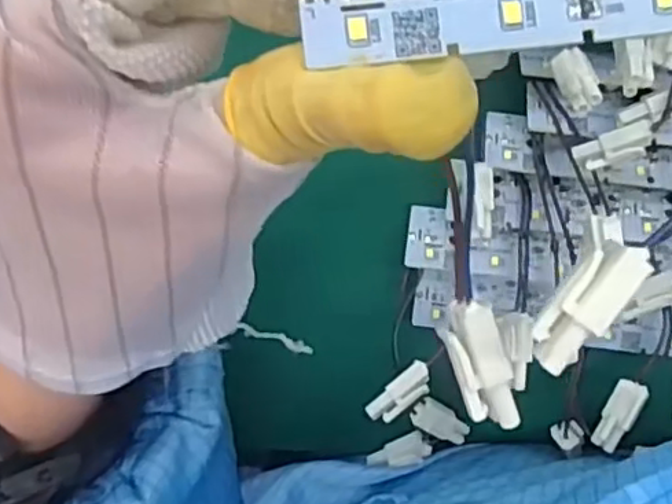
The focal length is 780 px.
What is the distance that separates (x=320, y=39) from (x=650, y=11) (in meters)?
0.051

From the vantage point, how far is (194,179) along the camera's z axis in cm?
13.6

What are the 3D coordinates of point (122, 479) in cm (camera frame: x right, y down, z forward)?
(-5.8, 6.3, 22.9)

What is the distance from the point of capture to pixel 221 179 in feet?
0.446

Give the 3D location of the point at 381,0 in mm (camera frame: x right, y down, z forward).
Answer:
(7, -39, 119)

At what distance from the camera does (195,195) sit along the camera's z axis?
0.138m

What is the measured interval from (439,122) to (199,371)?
6.21 inches

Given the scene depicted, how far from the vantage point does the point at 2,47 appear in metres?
0.121

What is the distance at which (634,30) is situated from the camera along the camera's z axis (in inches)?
4.54

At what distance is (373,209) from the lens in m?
0.298

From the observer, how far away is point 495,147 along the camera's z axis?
0.275 metres

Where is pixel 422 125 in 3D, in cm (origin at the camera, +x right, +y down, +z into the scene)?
(1.3, -1.8, 11.0)

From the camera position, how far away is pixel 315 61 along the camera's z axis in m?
0.120

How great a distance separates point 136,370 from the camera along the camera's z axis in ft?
0.595
